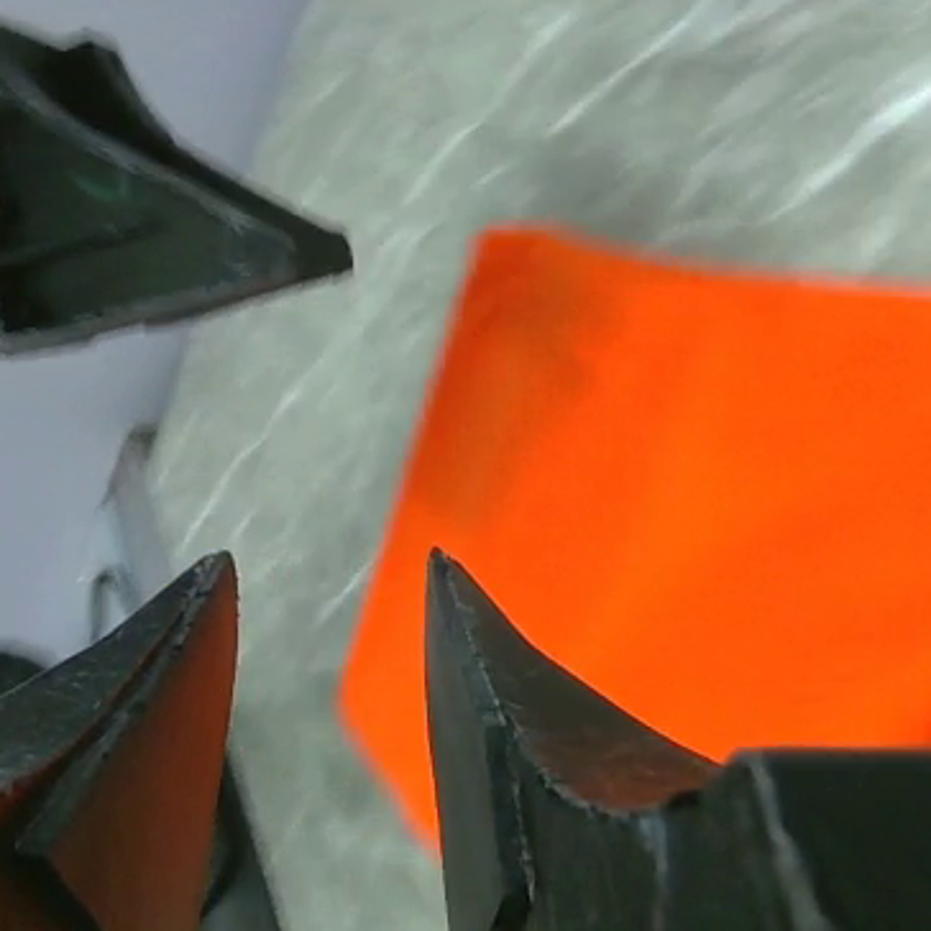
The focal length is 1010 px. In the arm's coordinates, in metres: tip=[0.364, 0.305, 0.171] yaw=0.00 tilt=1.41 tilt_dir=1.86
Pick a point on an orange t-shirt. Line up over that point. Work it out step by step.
Orange t-shirt: at (753, 512)
Spot straight below the gripper: (901, 658)
Error right in the picture ≈ -0.033 m
Error up in the picture ≈ 0.041 m
Picture right, in the arm's axes = (cos(yaw), sin(yaw)) = (cos(0.00), sin(0.00)) = (1.000, 0.000)
Picture up, in the arm's axes = (-sin(yaw), cos(yaw)) = (0.000, 1.000)
Move = error right × picture right + error up × picture up = -0.033 × (1.000, 0.000) + 0.041 × (0.000, 1.000) = (-0.033, 0.041) m
New position = tip + move = (0.364, 0.305) + (-0.033, 0.041) = (0.331, 0.346) m
Distance to move = √((-0.033)² + 0.041²) = 0.053 m
Lined up to begin with (within 0.02 m)? 0.053 ≥ 0.02, so no
